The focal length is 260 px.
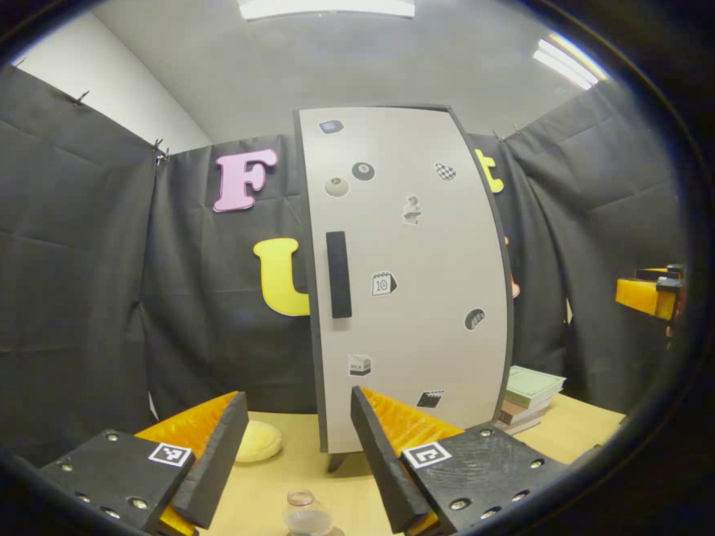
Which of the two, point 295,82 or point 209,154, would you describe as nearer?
point 209,154

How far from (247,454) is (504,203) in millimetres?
1463

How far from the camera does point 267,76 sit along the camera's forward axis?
149.6cm

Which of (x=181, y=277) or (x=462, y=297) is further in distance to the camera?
(x=181, y=277)

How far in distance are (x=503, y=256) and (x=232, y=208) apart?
94.3cm

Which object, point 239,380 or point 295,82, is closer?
point 239,380

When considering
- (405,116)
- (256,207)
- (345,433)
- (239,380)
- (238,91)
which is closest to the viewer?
(345,433)

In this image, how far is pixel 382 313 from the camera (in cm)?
42.9

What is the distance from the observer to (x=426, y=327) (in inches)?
16.86

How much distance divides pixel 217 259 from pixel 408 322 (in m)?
0.749

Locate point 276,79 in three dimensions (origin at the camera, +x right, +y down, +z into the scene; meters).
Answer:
(-0.564, -1.824, 1.559)

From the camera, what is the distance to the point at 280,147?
103.3 centimetres

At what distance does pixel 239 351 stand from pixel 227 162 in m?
0.923

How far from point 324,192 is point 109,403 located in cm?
100.8

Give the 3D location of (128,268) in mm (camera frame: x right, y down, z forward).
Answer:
(-871, 5, 707)

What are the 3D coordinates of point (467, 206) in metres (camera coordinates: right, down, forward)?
(0.220, -0.131, 0.463)

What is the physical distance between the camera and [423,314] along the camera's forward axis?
0.431m

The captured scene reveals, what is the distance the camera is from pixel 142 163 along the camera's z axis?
823mm

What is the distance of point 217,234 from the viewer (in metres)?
0.879

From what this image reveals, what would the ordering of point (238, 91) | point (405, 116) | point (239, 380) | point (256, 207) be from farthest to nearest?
point (238, 91) → point (256, 207) → point (239, 380) → point (405, 116)

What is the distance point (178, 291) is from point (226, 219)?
0.377m

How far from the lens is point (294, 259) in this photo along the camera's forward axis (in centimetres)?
87.3

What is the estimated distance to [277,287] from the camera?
2.767 ft
